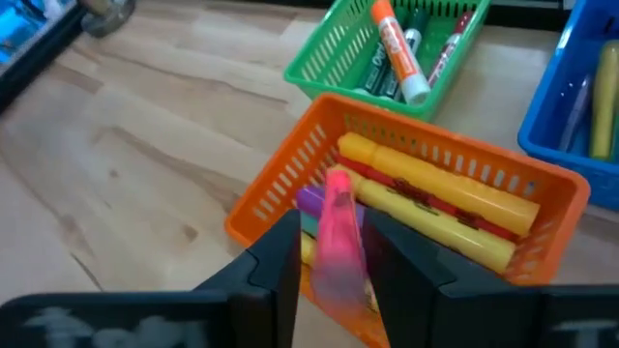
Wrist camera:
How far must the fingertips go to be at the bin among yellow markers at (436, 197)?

10.0cm

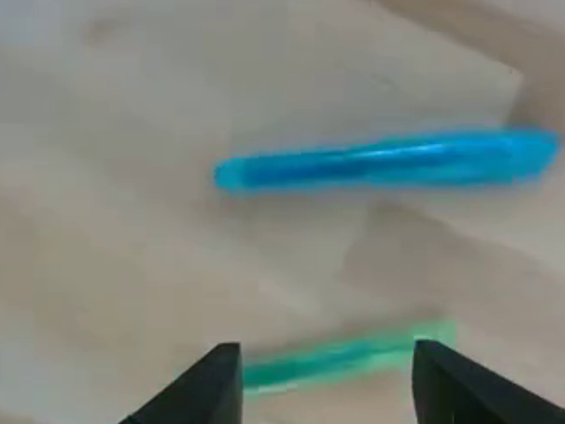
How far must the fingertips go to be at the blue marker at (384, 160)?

6.5cm

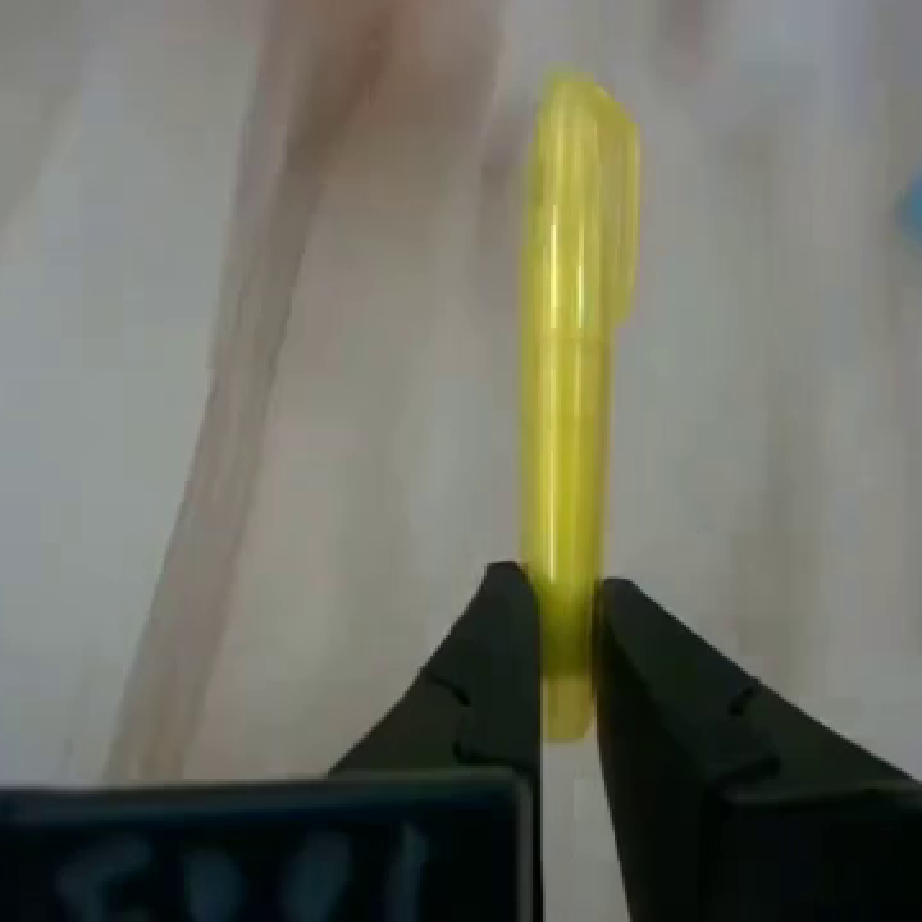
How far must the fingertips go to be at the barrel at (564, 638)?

1.2cm

